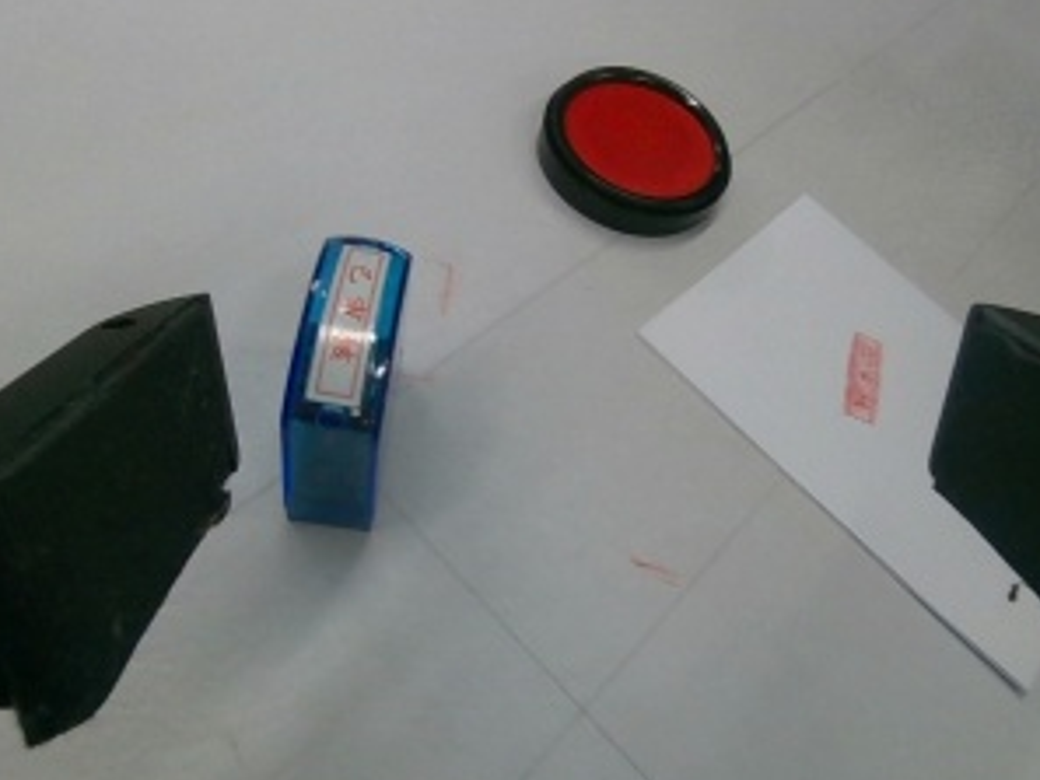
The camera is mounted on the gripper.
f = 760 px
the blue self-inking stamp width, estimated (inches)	0.7
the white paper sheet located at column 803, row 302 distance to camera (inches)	10.3
